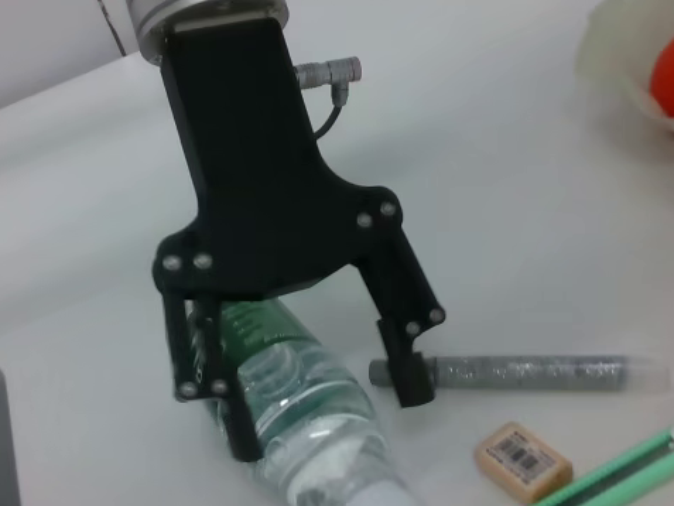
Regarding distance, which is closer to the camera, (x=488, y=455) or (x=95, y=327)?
(x=488, y=455)

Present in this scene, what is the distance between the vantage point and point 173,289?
0.978ft

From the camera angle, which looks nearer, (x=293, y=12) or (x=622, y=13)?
(x=622, y=13)

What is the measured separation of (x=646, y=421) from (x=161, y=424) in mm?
226

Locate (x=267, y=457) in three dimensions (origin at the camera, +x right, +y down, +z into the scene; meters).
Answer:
(-0.027, 0.081, 0.338)

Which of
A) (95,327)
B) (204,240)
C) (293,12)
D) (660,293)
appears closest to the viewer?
(204,240)

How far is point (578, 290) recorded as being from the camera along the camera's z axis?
1.399 feet

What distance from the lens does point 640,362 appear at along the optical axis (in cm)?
37.2

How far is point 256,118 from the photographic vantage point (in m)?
0.31

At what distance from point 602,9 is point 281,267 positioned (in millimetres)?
339

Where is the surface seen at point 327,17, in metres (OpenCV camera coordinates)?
(-0.010, -0.223, 0.814)

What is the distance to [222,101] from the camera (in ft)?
1.01

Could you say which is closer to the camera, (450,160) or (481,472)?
(481,472)

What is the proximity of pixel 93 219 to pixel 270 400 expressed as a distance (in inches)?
12.61

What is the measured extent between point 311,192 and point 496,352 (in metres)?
0.15

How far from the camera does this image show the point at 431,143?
577 millimetres

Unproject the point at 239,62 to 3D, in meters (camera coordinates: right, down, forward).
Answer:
(-0.036, -0.070, 0.313)

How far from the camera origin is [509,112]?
583mm

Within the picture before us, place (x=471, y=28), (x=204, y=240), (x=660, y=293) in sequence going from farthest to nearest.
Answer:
(x=471, y=28) > (x=660, y=293) > (x=204, y=240)

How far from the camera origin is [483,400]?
1.261 ft

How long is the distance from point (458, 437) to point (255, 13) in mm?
196

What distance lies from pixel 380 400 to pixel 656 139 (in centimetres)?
24.1

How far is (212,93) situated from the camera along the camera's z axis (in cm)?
30.9
